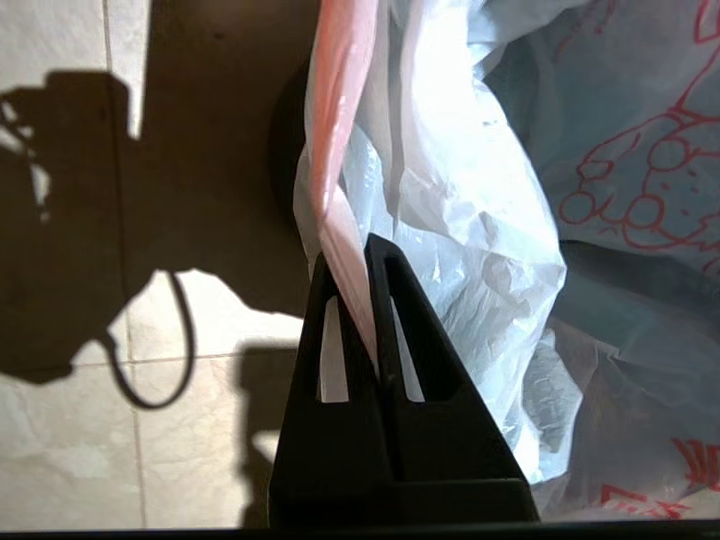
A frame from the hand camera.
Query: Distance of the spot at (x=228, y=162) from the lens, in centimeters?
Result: roughly 37.2 centimeters
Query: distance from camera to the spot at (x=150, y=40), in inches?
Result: roughly 13.1 inches
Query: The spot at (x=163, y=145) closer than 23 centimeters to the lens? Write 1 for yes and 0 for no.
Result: 0
